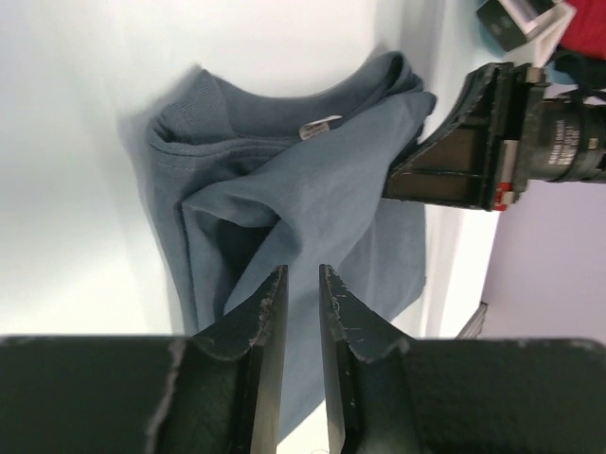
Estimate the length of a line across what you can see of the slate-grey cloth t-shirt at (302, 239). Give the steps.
True size ~ 21.0 cm
Endpoints: (288, 98), (319, 403)
Size in pixels = sqrt((319 - 288)**2 + (403 - 98)**2) = 307 px
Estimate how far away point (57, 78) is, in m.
0.13
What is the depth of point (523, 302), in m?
0.76
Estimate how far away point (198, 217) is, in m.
0.18
